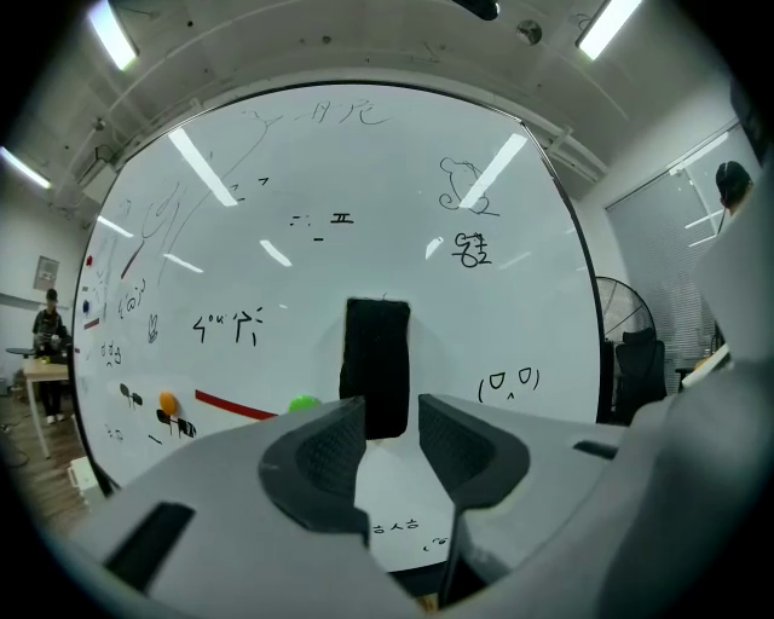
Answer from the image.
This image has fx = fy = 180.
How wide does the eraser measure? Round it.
~5 centimeters

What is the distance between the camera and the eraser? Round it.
~13 centimeters

